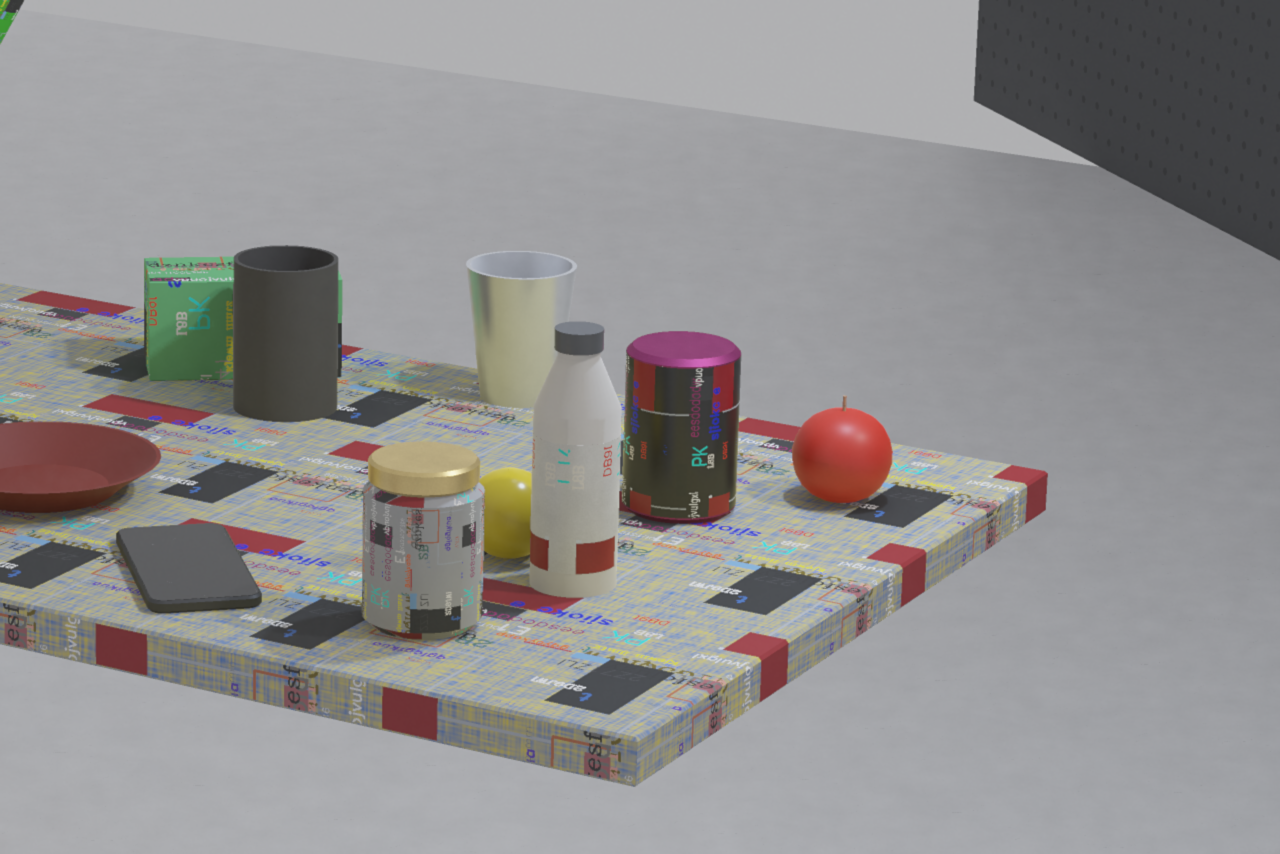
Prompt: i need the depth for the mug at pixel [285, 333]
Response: I'd estimate 295cm.

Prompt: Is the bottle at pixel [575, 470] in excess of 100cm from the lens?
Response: yep

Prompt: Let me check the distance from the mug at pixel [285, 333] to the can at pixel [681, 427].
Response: Approximately 34cm.

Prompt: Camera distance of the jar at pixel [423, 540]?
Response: It's 253cm away.

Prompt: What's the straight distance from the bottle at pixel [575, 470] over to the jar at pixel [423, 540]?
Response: Close to 13cm.

